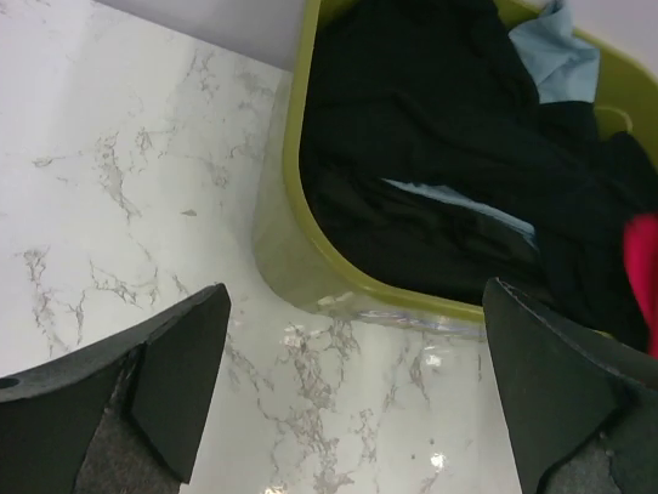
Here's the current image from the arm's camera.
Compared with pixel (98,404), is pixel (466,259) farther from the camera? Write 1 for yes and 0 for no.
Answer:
1
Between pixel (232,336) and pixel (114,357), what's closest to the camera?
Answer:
pixel (114,357)
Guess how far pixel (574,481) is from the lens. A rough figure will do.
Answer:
approx. 3 inches
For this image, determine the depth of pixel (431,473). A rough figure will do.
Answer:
approx. 16 inches
